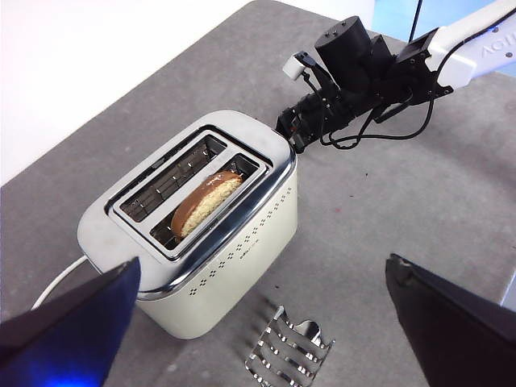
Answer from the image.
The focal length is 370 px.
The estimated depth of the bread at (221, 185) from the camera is 40.9 centimeters.
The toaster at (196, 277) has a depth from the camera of 36.8 centimeters.
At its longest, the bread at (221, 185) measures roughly 9.5 centimeters.
